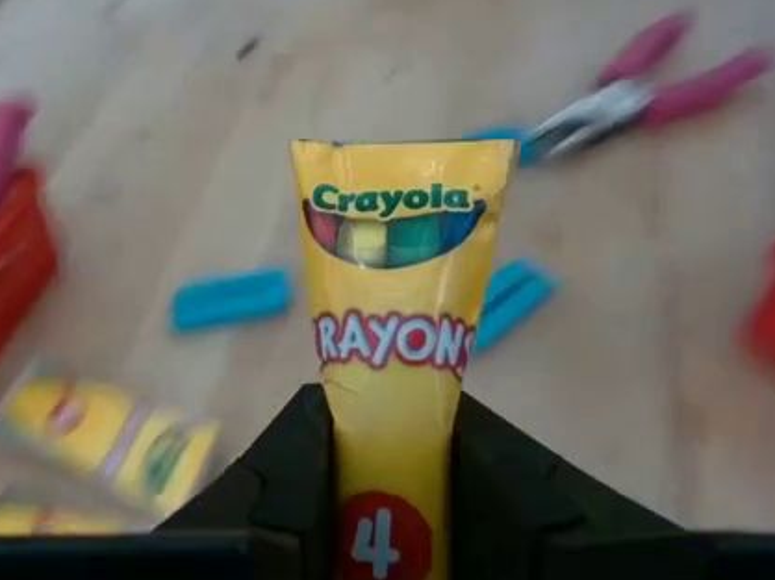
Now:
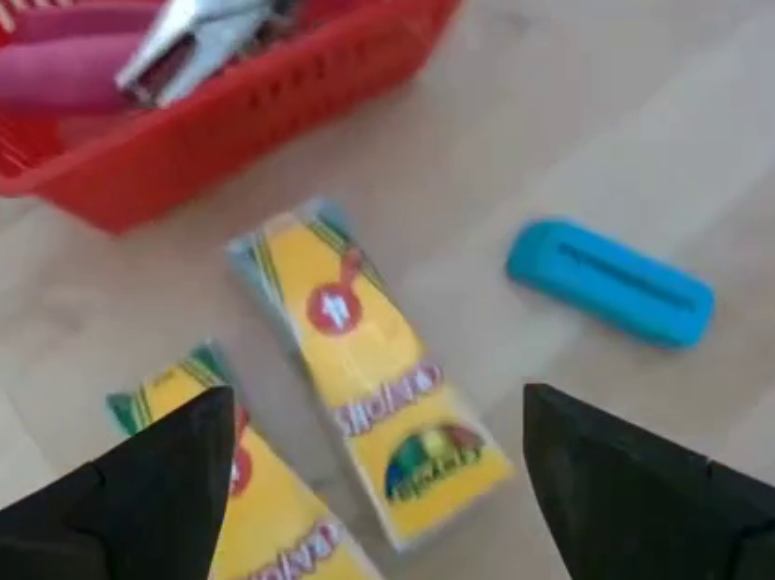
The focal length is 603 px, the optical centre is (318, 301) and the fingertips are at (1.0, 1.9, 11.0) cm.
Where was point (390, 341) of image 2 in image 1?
[112, 407]
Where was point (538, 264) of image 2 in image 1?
[181, 317]
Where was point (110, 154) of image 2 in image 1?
out of view
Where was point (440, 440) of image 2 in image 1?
[169, 439]
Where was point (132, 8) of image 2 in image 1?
out of view
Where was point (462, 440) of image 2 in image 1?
[180, 431]
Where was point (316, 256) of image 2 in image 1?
[42, 396]
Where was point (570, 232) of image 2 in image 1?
[190, 290]
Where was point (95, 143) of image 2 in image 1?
out of view
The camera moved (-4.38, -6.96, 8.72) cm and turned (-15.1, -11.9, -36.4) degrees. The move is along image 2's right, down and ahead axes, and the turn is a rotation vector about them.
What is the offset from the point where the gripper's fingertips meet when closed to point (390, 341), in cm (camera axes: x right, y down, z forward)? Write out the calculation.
Match in image 1: (112, 407)
Lens distortion: small
Corrected for the turn = (112, 407) rotated by (15.1, 11.9, 36.4) degrees = (262, 156)
Shift in y = 156 - 341 = -185 px
Pixels from centre = 156 - 301 = -145 px
Depth = (focal length · move down - pixels from centre · move ahead) / shift = (603 · (-6.96) - (-145) · 8.72) / (-185) = (-4196.88 - (-1264.4)) / (-185) = -2932.48 / (-185) = 15.9 cm
Right of the camera = (x - centre x) · depth / focal length = (390 - 318) · 15.9 / 603 = 1.9 cm
Down from the camera = (y - centre y) · depth / focal length = (341 - 301) · 15.9 / 603 = 1.1 cm
From the fingertips = (right, down, depth) - fingertips = (1.9, 1.1, 15.9) - (1.0, 1.9, 11.0) = (0.9, -0.8, 4.9) cm
Between the fingers? no
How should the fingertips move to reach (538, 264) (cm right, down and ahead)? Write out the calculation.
Match in image 1: (181, 317)
Lens distortion: small
Corrected for the turn = (181, 317) rotated by (15.1, 11.9, 36.4) degrees = (365, 119)
Shift in x = 365 - 538 = -173 px
Pixels from centre = 365 - 318 = 47 px
Depth = (focal length · move right - pixels from centre · move ahead) / shift = (603 · (-4.38) - 47 · 8.72) / (-173) = (-2641.14 - 409.84) / (-173) = -3050.98 / (-173) = 17.6 cm
Right of the camera = (x - centre x) · depth / focal length = (538 - 318) · 17.6 / 603 = 6.4 cm
Down from the camera = (y - centre y) · depth / focal length = (264 - 301) · 17.6 / 603 = -1.1 cm
From the fingertips = (right, down, depth) - fingertips = (6.4, -1.1, 17.6) - (1.0, 1.9, 11.0) = (5.4, -3.0, 6.6) cm
Between the fingers? no
